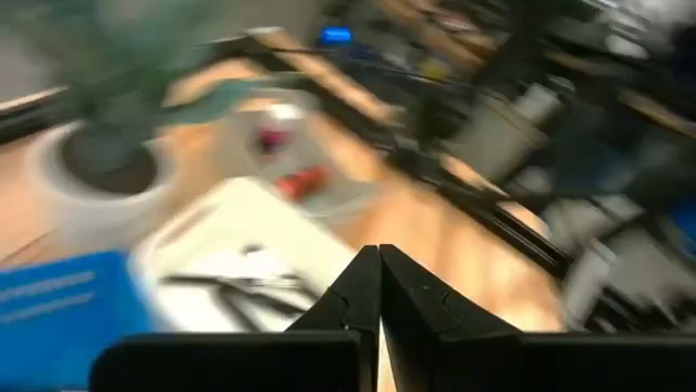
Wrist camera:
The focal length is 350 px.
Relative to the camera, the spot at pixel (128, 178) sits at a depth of 27.4 cm.
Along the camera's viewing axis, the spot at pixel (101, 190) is 25.6 cm out.
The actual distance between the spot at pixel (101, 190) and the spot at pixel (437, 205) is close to 49.9 cm.
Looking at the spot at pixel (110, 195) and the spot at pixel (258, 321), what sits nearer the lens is the spot at pixel (110, 195).
